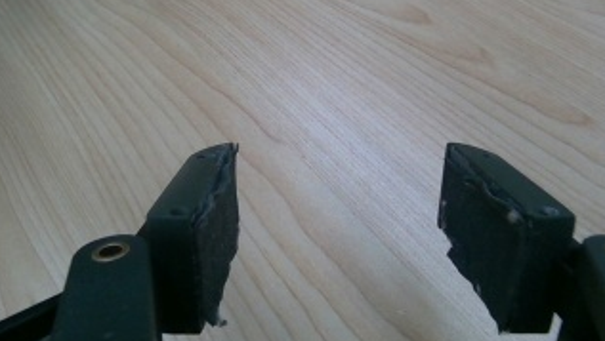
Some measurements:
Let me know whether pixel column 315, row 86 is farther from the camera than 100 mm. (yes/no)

Yes.

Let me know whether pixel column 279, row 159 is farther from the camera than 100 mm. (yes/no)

Yes.

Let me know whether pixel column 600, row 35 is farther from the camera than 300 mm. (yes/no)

No.

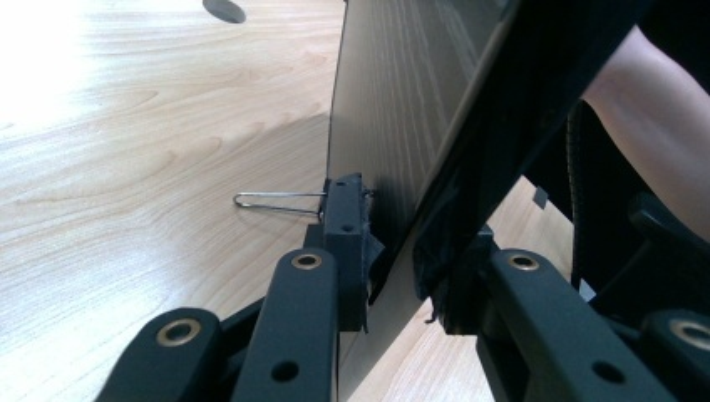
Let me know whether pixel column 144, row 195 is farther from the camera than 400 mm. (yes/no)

No.

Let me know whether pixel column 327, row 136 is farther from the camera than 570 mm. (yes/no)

No.

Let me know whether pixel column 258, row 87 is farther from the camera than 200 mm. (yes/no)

Yes.

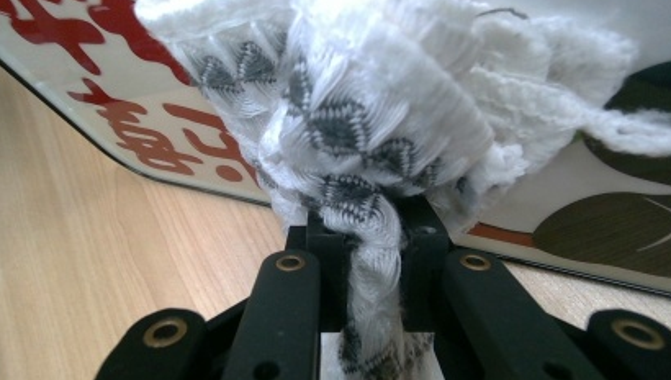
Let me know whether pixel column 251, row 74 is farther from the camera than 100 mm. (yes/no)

No.

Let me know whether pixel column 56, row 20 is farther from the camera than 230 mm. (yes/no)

No.

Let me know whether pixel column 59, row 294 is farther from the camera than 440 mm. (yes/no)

No.

